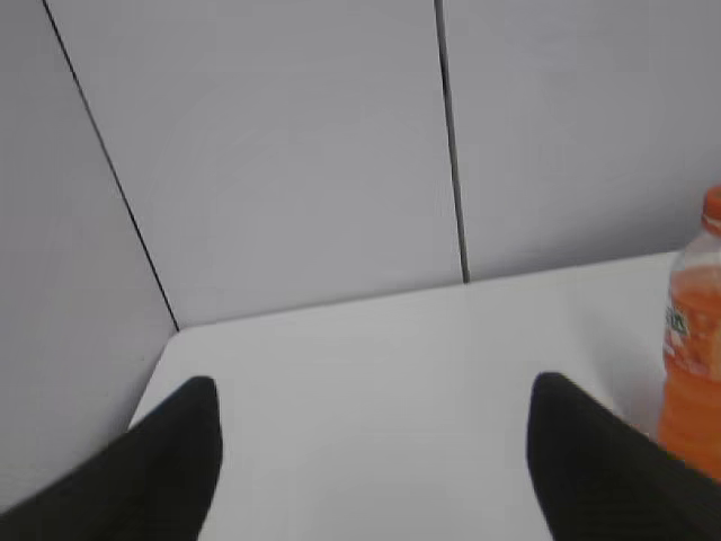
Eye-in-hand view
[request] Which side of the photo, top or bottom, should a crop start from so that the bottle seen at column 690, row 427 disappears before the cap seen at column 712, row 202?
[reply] Bottom
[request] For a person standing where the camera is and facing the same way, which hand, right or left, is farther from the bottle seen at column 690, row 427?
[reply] Left
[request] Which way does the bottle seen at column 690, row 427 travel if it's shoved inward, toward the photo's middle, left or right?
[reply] Left
